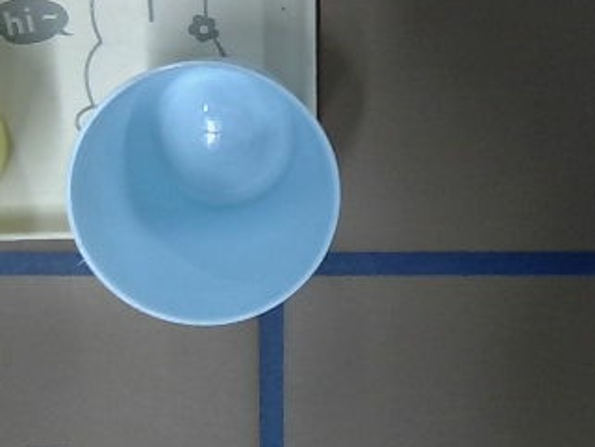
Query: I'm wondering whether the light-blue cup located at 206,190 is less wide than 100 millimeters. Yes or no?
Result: Yes
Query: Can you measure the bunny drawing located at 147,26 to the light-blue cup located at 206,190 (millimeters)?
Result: That's roughly 64 millimeters.
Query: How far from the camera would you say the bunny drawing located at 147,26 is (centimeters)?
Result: Looks like 31.1 centimeters.
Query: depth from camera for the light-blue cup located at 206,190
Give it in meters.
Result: About 0.320 meters.
